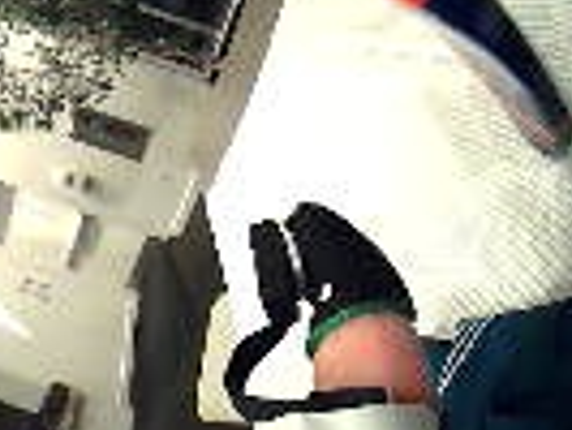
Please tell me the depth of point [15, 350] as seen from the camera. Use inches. 86.1 in.
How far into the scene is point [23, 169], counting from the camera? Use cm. 246.0 cm.
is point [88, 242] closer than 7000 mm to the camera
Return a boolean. True
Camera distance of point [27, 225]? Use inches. 108.5 in.
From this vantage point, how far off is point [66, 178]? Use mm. 2645 mm.
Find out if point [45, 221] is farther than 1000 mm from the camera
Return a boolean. True
